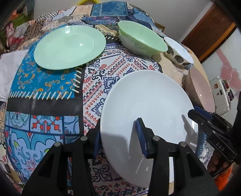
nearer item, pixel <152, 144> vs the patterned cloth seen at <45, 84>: Pixel <152, 144>
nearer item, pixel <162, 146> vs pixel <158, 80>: Pixel <162, 146>
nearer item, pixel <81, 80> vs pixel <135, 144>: Pixel <135, 144>
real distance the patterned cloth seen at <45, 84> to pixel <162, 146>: 19 cm
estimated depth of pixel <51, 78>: 13 cm
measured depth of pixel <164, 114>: 15 cm
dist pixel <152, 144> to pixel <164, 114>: 9 cm
